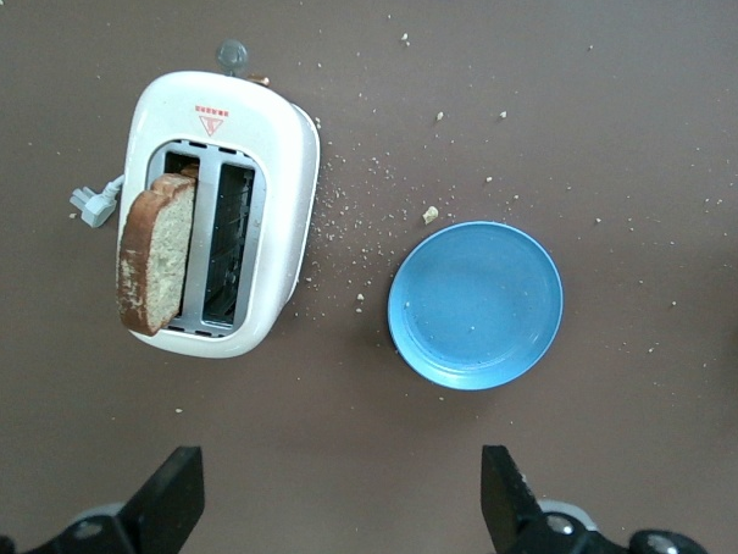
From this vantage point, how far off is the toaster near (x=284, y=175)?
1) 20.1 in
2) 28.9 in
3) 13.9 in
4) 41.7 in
3
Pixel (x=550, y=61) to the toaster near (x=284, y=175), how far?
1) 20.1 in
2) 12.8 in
2
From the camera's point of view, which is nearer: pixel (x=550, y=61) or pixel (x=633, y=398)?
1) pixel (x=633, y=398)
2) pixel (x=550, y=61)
2
